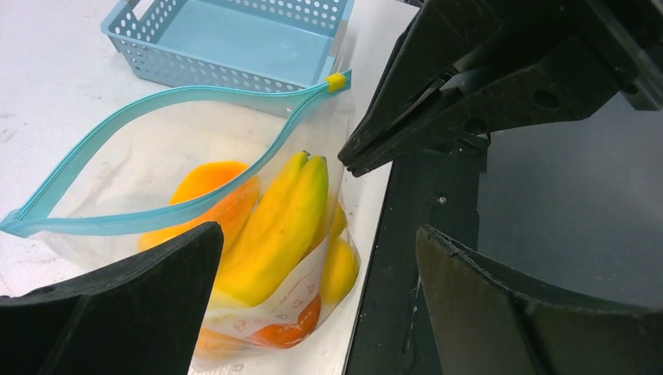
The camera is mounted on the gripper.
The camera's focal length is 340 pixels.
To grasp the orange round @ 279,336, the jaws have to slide left.
